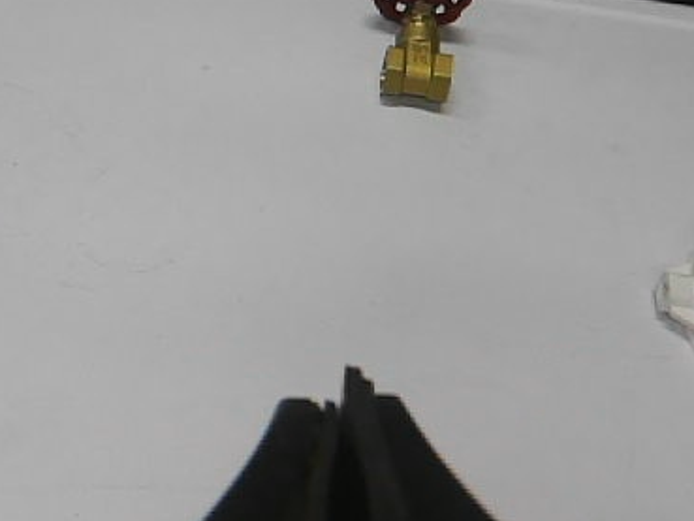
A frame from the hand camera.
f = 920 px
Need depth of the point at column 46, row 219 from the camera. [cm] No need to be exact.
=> It's about 40 cm away.
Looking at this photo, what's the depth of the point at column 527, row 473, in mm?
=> 354 mm.
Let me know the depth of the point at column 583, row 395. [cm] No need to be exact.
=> Estimated at 38 cm.
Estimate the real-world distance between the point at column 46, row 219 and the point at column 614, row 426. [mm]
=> approx 251 mm
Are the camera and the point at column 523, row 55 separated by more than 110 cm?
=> No.
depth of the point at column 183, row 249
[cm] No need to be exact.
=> The camera is 40 cm from the point at column 183, row 249.
